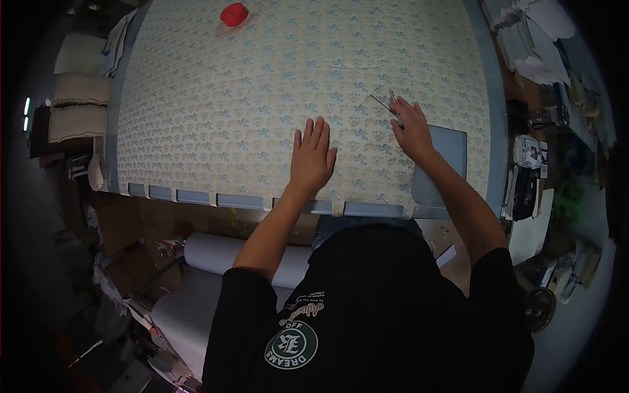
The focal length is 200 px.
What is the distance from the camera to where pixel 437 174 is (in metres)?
0.384

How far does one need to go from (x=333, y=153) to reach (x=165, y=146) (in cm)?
57.4

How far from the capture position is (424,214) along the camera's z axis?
50.1cm

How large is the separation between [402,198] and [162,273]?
244.2 centimetres

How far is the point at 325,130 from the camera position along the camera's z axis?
46.8 cm

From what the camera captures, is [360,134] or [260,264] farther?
[360,134]

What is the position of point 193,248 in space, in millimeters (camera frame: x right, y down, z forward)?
(-1006, 457, 1412)

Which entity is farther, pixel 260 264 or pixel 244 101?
pixel 244 101

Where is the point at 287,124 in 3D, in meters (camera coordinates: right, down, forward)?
(-0.069, -0.174, 0.484)

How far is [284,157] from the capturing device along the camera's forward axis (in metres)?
0.507

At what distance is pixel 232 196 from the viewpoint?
0.561 metres

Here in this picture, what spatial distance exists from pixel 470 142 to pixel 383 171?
28.3cm

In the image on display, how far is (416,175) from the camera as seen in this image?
0.482 metres

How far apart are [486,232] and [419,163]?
22.1 cm

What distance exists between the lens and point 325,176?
0.480 m

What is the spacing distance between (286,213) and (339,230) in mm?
215

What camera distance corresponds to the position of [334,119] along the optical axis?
0.470 m

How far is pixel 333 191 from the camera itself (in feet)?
1.665

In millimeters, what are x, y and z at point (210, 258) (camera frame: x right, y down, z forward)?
(-882, 545, 1474)

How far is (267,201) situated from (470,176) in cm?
57.7
